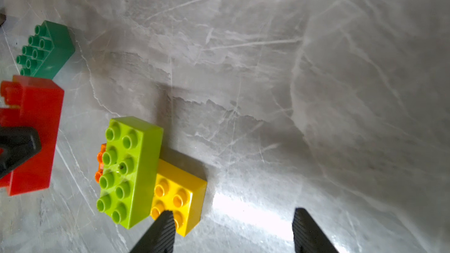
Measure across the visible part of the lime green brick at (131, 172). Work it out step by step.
Actual span: about 3.6 cm
Edges: (104, 168), (155, 176)
Apparent span = sqrt((155 - 104)^2 + (176 - 168)^2) = 52 px
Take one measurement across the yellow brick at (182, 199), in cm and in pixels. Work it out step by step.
Actual span: about 3.5 cm
Edges: (154, 194), (202, 203)
Apparent span = sqrt((202 - 154)^2 + (203 - 194)^2) = 49 px
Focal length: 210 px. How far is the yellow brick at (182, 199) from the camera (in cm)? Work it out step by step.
Depth = focal length * actual span / apparent span = 210 * 3.5 / 49 = 15.0 cm
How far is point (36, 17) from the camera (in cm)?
25.0
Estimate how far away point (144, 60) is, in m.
0.18
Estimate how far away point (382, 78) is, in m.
0.11
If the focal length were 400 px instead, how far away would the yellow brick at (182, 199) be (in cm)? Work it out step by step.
Depth = focal length * actual span / apparent span = 400 * 3.5 / 49 = 28.6 cm
